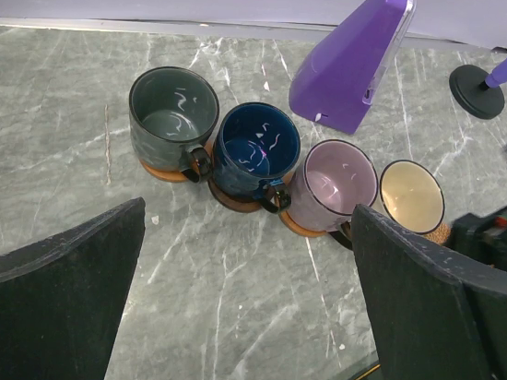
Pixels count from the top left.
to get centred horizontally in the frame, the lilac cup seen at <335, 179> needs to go left.
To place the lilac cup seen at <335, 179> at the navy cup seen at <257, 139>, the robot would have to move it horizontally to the left in the image.
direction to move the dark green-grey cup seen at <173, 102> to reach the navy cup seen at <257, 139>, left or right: right
